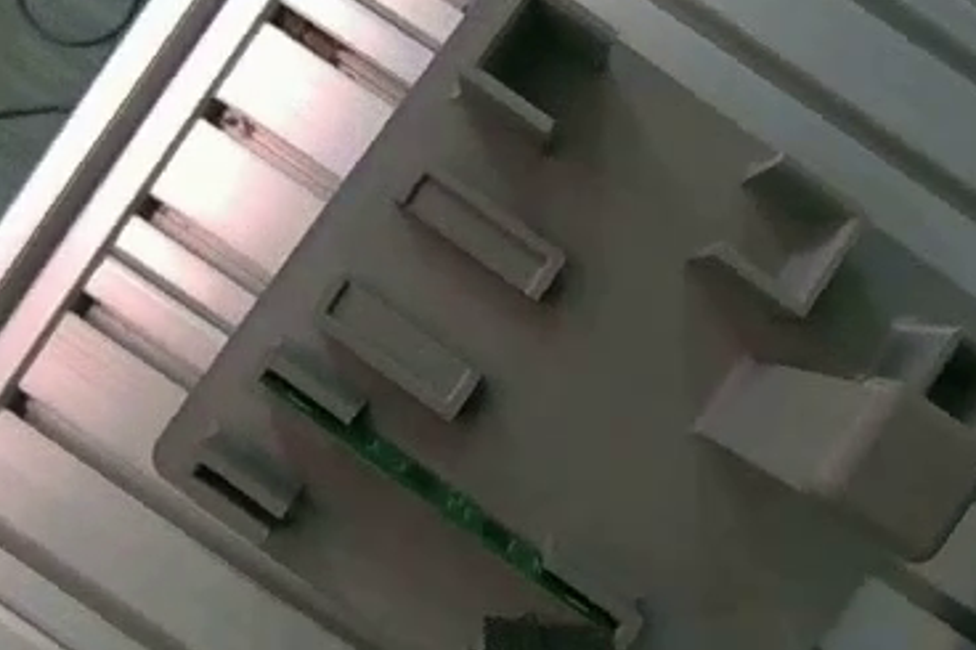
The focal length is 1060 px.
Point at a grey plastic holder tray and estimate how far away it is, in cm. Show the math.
Location: (584, 359)
Edge pixels: (324, 215), (846, 592)
Apparent size = sqrt((846 - 324)^2 + (592 - 215)^2) = 644 px
Real size ≈ 21.4 cm
Depth = focal length * real size / apparent size = 1060 * 21.4 / 644 = 35.2 cm
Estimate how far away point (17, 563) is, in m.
0.36
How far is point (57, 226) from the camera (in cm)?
35.9
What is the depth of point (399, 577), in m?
0.35
